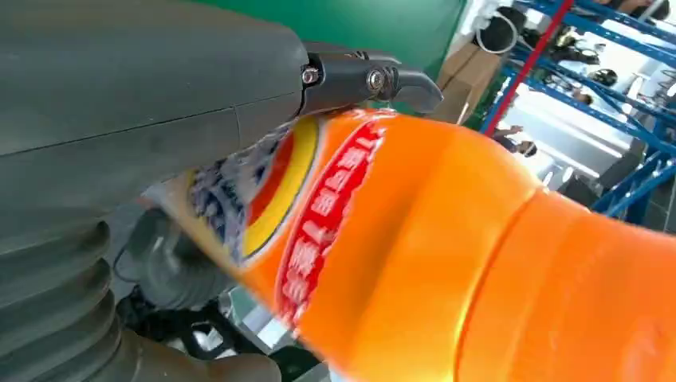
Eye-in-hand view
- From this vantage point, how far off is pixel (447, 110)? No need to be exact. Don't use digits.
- Thirty-eight inches
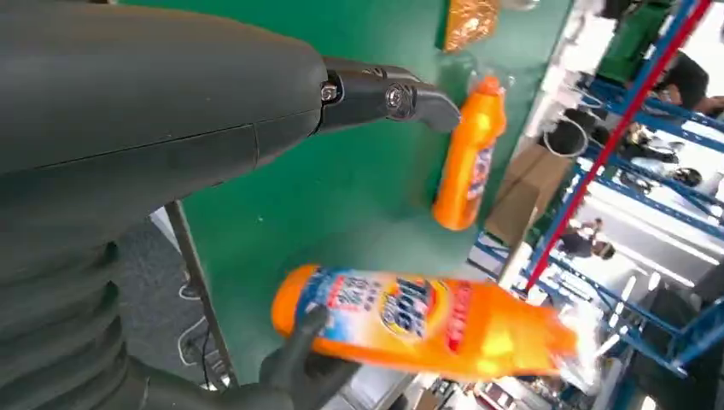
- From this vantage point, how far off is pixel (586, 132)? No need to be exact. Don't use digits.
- Thirty-five inches
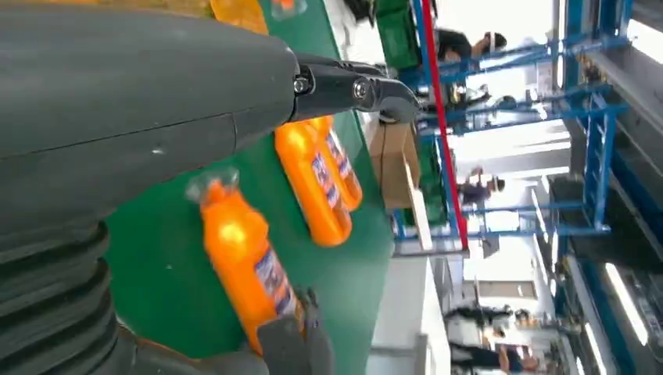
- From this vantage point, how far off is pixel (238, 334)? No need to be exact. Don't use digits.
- Seventeen inches
